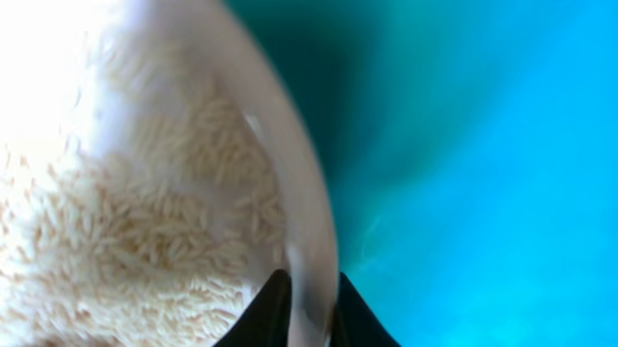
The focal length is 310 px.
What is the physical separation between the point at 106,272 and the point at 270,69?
0.076 m

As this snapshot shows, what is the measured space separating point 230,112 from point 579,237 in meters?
0.108

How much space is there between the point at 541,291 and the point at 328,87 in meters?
0.097

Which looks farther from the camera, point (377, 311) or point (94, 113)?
point (377, 311)

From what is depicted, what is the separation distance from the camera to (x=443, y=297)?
102 millimetres

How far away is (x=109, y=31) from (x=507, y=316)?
0.145 metres

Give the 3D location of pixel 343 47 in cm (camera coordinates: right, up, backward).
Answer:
(0.8, 2.9, -7.2)

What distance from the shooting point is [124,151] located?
3.24 inches

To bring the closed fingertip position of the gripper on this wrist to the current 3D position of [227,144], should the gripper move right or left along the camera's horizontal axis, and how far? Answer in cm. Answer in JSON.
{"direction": "left", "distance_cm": 2.1}

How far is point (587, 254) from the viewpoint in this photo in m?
0.096

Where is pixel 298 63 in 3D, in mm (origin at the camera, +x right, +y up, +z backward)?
(-3, 26, -74)

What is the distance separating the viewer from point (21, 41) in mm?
73

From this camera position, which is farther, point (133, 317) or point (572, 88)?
point (133, 317)

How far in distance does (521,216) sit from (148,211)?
0.351 ft

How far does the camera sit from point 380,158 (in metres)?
0.083

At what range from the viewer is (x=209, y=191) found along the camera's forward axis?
0.087 metres

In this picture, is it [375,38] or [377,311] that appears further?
[377,311]

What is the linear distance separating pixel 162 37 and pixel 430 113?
0.068 meters

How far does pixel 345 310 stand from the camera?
68 mm

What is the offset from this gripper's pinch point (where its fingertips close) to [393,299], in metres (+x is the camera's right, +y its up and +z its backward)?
(0.028, -0.007, -0.007)

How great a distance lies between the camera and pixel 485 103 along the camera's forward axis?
0.077 metres

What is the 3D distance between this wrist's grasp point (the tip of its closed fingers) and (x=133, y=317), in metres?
0.056

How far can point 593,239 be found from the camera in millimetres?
94

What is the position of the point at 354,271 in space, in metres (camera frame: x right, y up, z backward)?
(0.014, -0.030, -0.098)
